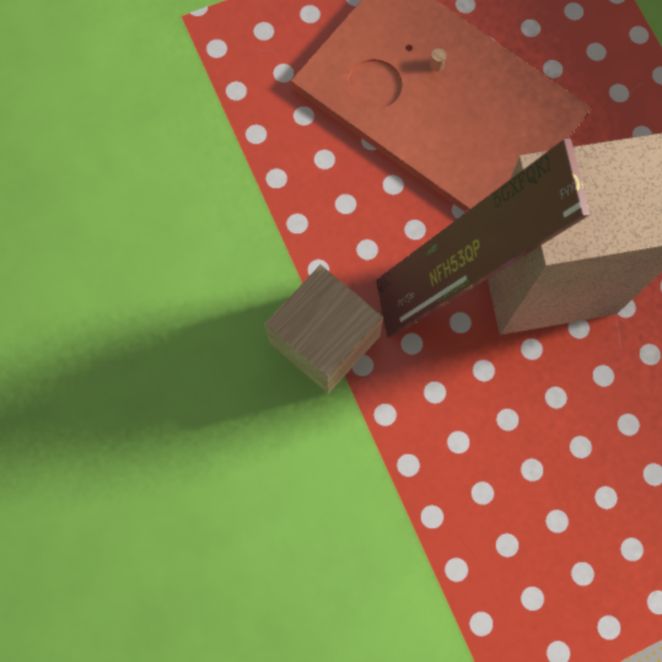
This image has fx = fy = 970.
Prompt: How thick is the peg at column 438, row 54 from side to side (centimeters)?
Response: 1.0

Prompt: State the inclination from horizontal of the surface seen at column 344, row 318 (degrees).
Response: 0

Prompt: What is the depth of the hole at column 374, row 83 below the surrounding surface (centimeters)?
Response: 0.3

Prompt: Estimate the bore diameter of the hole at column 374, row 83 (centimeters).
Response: 4.0

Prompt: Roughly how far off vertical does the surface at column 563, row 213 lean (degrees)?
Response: 25

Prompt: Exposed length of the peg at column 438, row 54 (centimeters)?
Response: 1.5

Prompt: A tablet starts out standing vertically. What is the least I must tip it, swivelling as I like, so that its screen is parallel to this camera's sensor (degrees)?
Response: 76

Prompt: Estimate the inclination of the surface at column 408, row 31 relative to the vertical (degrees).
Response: 90

